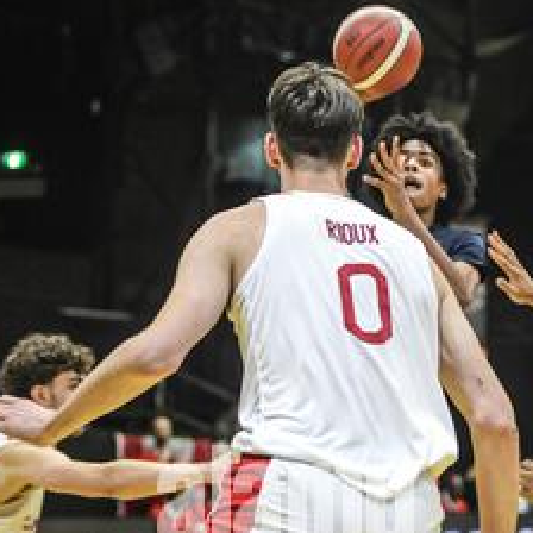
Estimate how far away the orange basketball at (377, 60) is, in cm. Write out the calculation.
Edges: (377, 5), (377, 101)
Real span ~ 28.1 cm
Apparent span = 101 - 5 = 96 px
Focal length ~ 2010 px
Depth = focal length * real span / apparent span = 2010 * 28.1 / 96 = 588.3 cm
